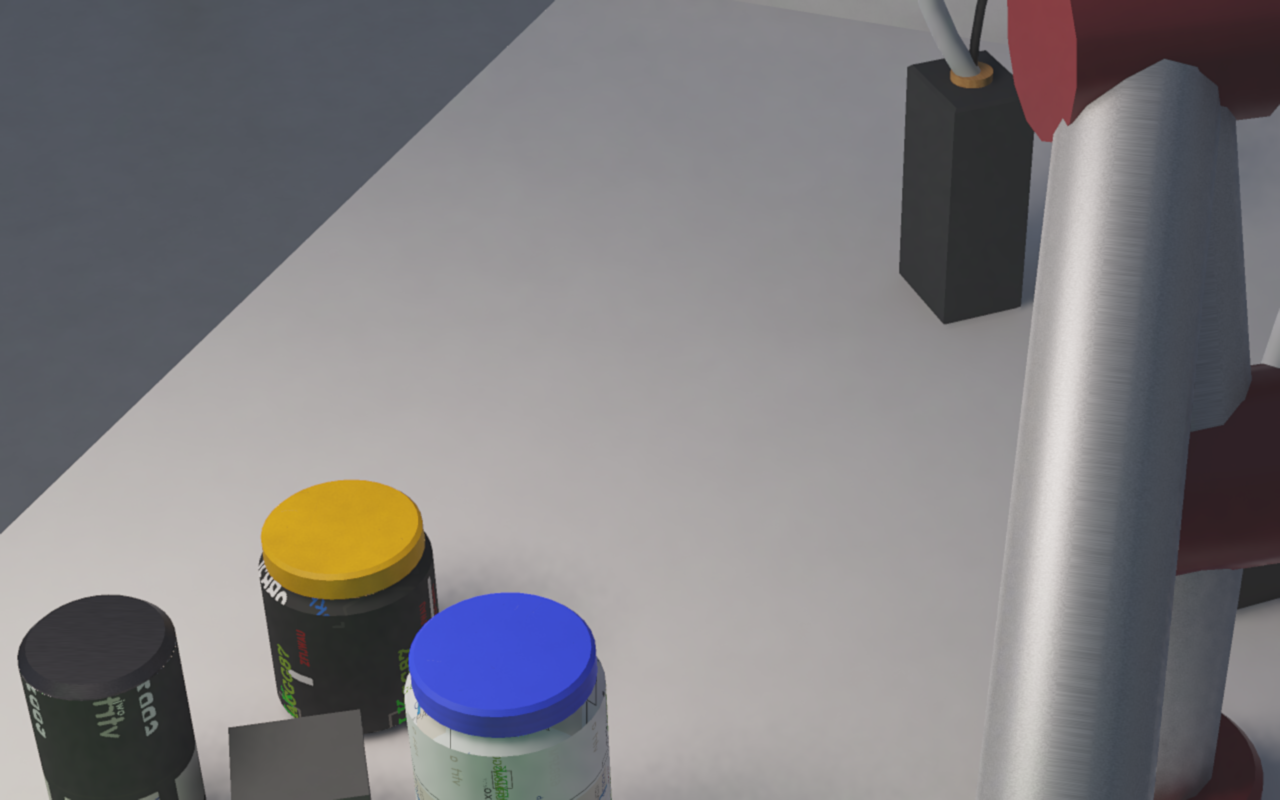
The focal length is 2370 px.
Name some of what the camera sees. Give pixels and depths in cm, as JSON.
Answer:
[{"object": "jar", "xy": [507, 703], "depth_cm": 92.6}]

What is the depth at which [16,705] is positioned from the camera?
1.14 metres

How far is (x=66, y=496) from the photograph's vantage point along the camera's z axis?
1.28 metres

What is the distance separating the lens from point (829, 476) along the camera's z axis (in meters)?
1.27

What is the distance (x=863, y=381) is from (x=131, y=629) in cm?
50.0

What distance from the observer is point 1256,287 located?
1.42 m

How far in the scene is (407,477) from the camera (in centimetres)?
128.5

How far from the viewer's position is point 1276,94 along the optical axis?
35.64 inches

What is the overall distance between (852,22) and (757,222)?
29.2 cm

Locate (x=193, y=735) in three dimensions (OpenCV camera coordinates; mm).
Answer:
(-194, 146, 1029)

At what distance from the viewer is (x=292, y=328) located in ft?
4.62

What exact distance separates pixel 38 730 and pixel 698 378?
48.4cm

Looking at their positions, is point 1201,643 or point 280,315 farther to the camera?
point 280,315

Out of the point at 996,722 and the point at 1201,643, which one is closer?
the point at 996,722

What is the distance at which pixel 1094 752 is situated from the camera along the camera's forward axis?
2.690 ft

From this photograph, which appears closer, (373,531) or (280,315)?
(373,531)

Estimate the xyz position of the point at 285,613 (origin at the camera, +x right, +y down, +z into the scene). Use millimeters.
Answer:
(-162, 97, 1080)

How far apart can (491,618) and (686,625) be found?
0.741 ft
